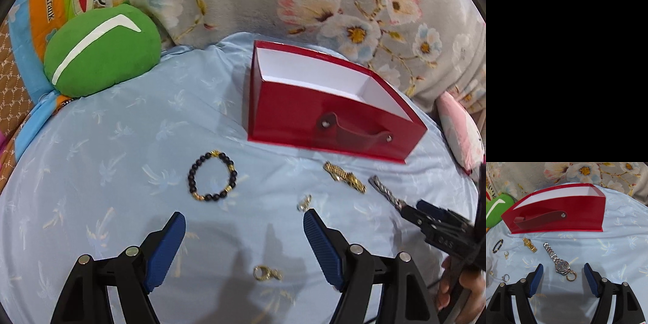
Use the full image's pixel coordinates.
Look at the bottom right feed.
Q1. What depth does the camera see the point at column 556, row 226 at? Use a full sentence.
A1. The picture puts the point at column 556, row 226 at a depth of 19.9 cm.

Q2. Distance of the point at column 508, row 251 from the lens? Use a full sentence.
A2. The estimated depth of the point at column 508, row 251 from the camera is 18.5 cm.

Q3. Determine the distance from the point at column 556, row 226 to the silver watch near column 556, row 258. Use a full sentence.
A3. A straight line from the point at column 556, row 226 to the silver watch near column 556, row 258 would be 9.1 cm long.

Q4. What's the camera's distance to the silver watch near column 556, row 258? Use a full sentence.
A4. The camera is separated from the silver watch near column 556, row 258 by 14.8 cm.

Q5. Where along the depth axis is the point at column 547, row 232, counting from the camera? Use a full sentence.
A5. The distance from the camera to the point at column 547, row 232 comes out to 21.1 cm.

